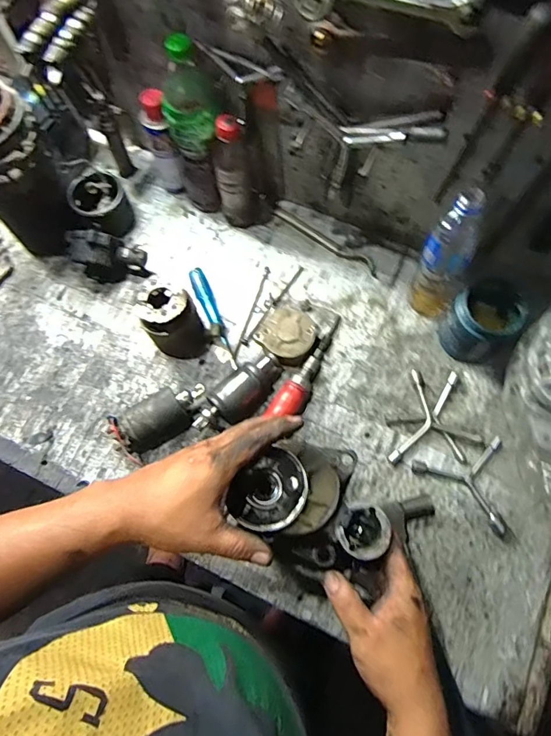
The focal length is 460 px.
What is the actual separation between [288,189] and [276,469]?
20.40 inches

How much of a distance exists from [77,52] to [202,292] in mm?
351

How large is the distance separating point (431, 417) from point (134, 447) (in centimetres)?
42.2

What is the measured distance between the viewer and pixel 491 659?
1.843 feet

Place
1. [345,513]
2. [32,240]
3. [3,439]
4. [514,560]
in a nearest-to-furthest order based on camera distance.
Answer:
[345,513], [514,560], [3,439], [32,240]

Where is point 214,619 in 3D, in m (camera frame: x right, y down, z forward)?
(-0.054, 0.220, 0.403)

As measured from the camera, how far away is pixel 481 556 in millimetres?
602

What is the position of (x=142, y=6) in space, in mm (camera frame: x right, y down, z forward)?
(-170, -460, 584)

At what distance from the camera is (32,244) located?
2.460ft

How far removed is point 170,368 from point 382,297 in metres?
0.353

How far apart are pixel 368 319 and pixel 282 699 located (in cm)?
51.3

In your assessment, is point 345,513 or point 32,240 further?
point 32,240

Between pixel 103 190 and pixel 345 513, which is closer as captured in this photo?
pixel 345 513

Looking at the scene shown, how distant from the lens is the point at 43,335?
2.364 ft

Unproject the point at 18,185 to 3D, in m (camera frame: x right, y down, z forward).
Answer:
(-0.356, -0.253, 0.637)

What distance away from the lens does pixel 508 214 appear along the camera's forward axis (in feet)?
1.993

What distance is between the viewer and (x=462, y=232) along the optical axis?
0.583 m

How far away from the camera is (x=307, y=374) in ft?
2.198

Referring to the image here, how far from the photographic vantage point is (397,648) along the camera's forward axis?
1.285ft

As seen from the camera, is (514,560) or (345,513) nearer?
(345,513)

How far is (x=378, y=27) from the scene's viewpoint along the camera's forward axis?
474 millimetres

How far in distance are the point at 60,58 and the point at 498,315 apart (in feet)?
2.278

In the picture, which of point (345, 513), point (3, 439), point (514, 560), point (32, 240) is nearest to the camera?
point (345, 513)
